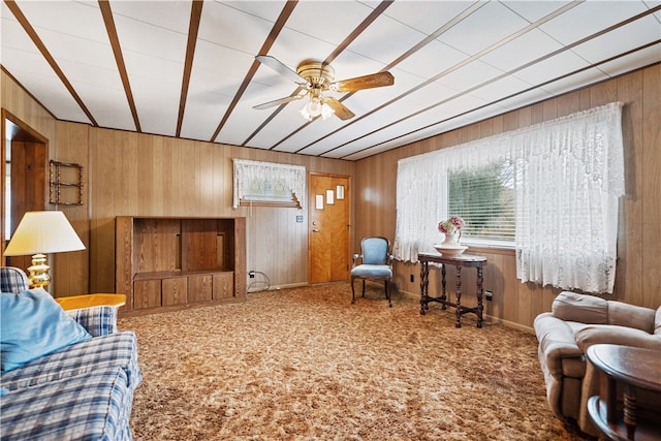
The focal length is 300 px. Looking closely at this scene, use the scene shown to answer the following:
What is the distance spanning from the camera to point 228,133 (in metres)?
4.18

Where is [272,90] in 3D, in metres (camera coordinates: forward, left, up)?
(2.75, 0.53, 1.18)

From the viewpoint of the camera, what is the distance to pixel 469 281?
3.73 metres

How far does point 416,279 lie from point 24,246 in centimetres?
424

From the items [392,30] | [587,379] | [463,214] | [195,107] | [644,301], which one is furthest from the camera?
[463,214]

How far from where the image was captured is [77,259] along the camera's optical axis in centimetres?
379

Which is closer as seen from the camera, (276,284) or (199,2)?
(199,2)

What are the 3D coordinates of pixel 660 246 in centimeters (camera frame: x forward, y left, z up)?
(230, -250, -20)

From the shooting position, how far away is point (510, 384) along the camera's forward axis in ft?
6.97

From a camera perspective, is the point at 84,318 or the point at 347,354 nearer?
the point at 84,318

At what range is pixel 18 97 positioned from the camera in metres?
2.63

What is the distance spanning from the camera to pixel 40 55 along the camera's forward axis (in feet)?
7.11

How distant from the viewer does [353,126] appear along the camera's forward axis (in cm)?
380

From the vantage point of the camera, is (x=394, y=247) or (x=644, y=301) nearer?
(x=644, y=301)

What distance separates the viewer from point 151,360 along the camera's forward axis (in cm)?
247

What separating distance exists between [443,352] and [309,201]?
11.3 feet

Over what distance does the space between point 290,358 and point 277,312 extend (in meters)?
1.34

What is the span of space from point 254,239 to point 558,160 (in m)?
4.09

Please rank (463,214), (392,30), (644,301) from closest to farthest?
(392,30)
(644,301)
(463,214)

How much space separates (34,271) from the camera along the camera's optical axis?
220 centimetres

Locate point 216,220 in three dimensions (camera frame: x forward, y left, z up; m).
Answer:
(4.67, 1.75, 0.00)

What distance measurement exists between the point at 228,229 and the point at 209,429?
10.7ft

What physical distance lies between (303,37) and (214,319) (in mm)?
3048
